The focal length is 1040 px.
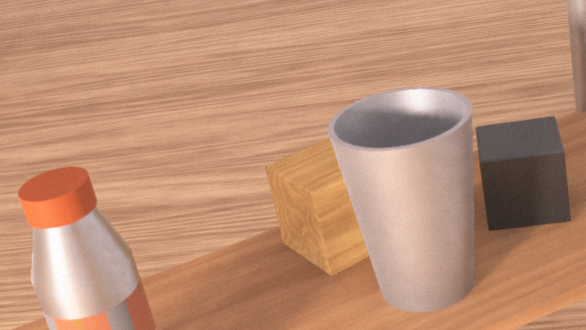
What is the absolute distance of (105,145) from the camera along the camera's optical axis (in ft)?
5.176

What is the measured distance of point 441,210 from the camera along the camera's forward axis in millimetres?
495

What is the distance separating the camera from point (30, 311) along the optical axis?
118.3 centimetres

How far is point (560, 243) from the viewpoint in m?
0.556

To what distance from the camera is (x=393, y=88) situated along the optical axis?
154.7cm

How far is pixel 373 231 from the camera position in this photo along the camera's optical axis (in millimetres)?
510

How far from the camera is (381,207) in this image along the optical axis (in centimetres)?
49.6

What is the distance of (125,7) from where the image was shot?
2.238 metres

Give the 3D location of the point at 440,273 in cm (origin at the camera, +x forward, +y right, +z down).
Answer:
(51.4, 7.3, 5.4)

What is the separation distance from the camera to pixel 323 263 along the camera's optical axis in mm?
575
